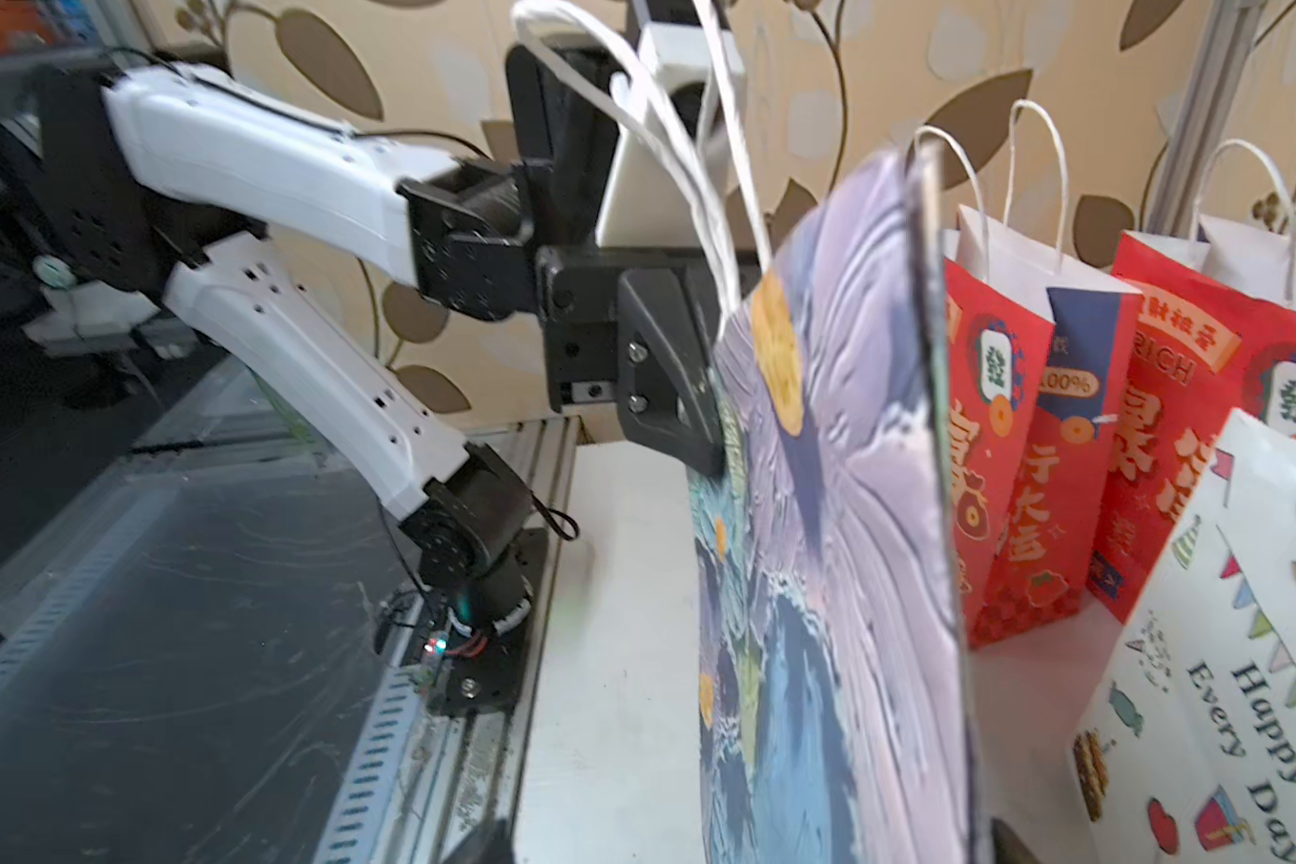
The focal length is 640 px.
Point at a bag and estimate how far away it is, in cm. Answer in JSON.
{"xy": [1228, 350], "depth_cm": 40.3}
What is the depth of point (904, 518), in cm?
8.2
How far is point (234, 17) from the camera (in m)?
0.59
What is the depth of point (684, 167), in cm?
21.2
